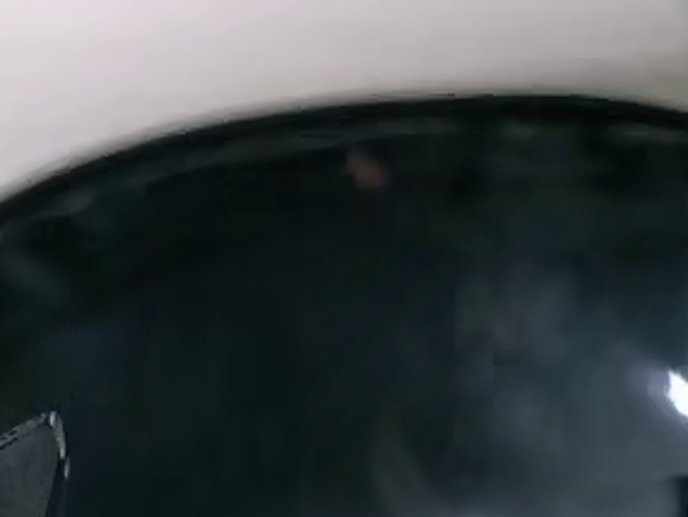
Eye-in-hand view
Operator: Could you work out the distance between point (410, 364) and point (66, 263) in mm? A rough figure will do. Answer in JSON.
Robot: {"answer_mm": 46}
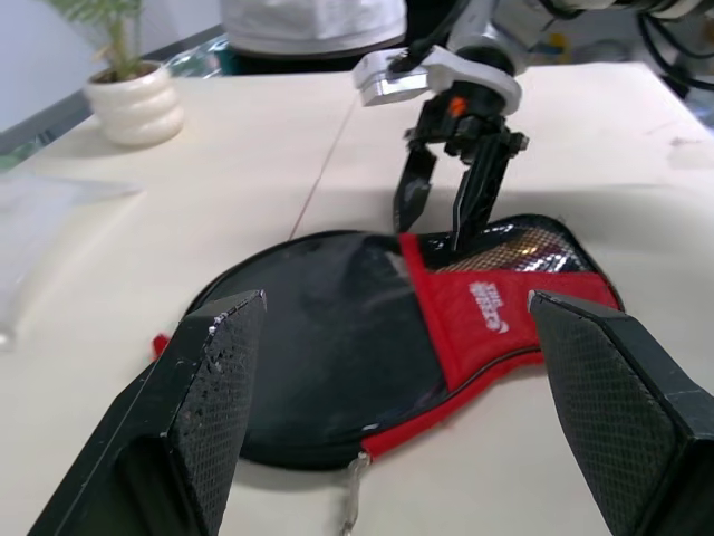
Operator: Could you work out the distance between point (620, 499) and point (336, 305) in mm? A rough figure will do. Answer in JSON.
Robot: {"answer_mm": 231}
